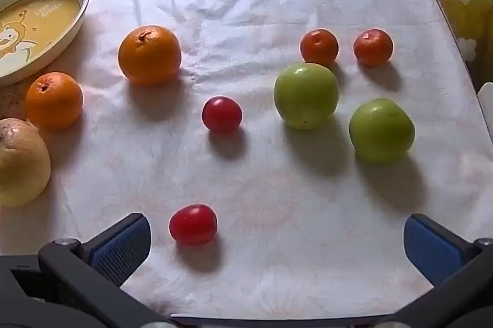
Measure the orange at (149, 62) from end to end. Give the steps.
Actual size ≈ 5.4 cm
Endpoints: (149, 25), (149, 84)
Size in pixels = 84 − 25 = 59 px
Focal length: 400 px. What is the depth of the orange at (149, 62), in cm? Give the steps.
Depth = focal length × actual size ÷ size in pixels = 400 × 5.4 ÷ 59 = 36.6 cm
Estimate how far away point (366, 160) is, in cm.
30.9
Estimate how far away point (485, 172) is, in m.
0.306
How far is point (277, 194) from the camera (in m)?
0.308
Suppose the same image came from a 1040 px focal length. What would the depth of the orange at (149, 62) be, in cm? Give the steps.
Depth = focal length × actual size ÷ size in pixels = 1040 × 5.4 ÷ 59 = 95.2 cm
